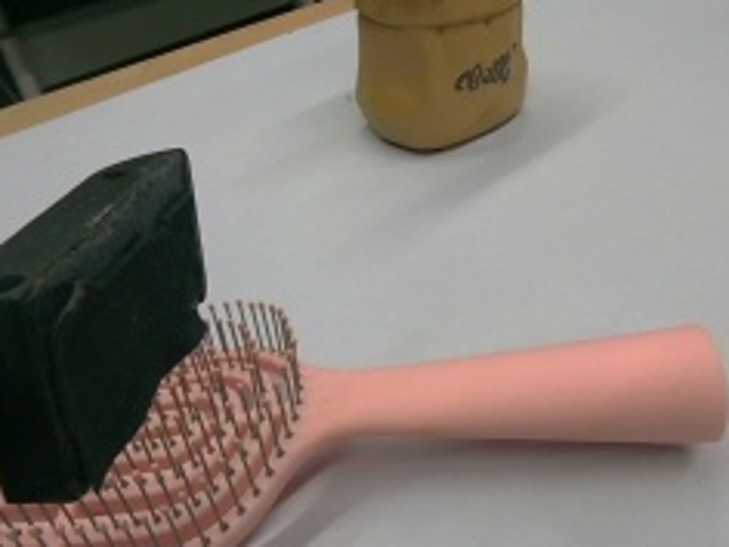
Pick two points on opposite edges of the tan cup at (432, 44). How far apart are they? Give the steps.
Actual size ≈ 7.4 cm
Edge pixels: (359, 44), (520, 44)
Size in pixels = 520 − 359 = 161 px
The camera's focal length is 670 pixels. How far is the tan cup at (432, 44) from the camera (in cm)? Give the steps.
Depth = focal length × actual size / size in pixels = 670 × 7.4 / 161 = 30.8 cm
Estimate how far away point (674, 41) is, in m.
0.407
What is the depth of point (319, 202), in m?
0.289
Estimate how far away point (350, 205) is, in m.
0.286
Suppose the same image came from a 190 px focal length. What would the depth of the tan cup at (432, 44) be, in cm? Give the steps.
Depth = focal length × actual size / size in pixels = 190 × 7.4 / 161 = 8.7 cm
